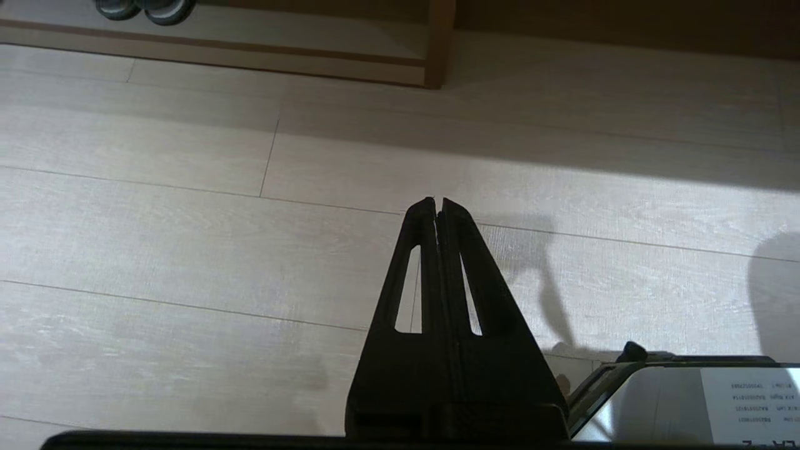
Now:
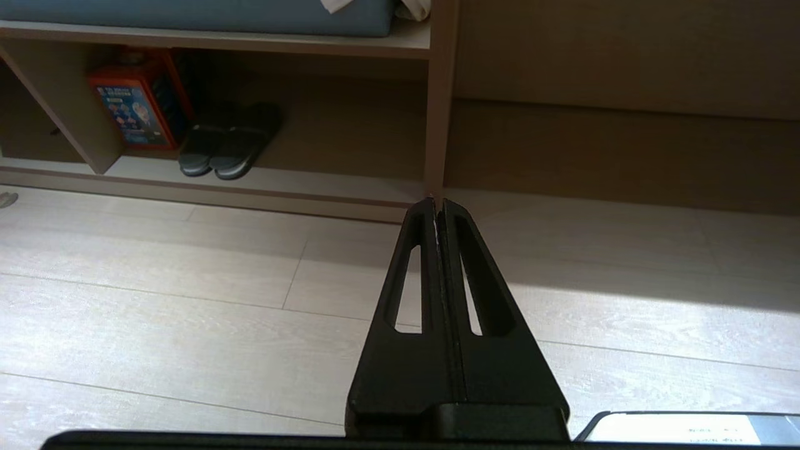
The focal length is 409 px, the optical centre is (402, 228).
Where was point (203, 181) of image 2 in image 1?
[136, 28]
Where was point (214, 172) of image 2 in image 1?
[144, 14]
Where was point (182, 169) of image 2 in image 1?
[100, 8]
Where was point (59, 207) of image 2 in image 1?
out of view
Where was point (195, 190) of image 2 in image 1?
[130, 41]
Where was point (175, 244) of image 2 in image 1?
[119, 115]
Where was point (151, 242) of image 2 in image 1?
[89, 113]
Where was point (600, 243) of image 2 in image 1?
[645, 110]
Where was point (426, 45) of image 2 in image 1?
out of view
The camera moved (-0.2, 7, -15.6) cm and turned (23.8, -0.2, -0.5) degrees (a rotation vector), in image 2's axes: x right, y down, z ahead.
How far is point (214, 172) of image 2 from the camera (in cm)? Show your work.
Match in image 1: (144, 14)
Lens distortion: small
Without the rotation = (144, 14) rotated by (-23.8, 0.2, 0.5) degrees = (176, 199)
Disparity in x = 176 - 214 = -38 px
Pixels from centre = 176 - 402 = -226 px
Depth = (focal length * move right - pixels from centre * move ahead) / disparity = (409 * (-0.2) - (-226) * (-15.6)) / (-38) = (-81.8 - 3525.6) / (-38) = -3607.4 / (-38) = 94.9 cm
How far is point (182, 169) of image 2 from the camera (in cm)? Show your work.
Match in image 1: (100, 8)
Lens distortion: small
Without the rotation = (100, 8) rotated by (-23.8, 0.2, 0.5) degrees = (138, 194)
Disparity in x = 138 - 182 = -44 px
Pixels from centre = 138 - 402 = -264 px
Depth = (focal length * move right - pixels from centre * move ahead) / disparity = (409 * (-0.2) - (-264) * (-15.6)) / (-44) = (-81.8 - 4118.4) / (-44) = -4200.2 / (-44) = 95.5 cm
